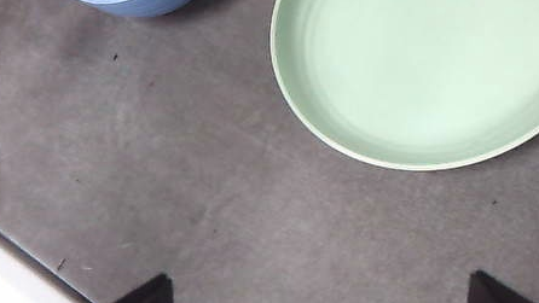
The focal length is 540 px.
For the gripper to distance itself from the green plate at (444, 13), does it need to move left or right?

left

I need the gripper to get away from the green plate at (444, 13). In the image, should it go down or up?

down

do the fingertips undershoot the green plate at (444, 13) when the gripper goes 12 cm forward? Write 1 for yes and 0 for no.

1

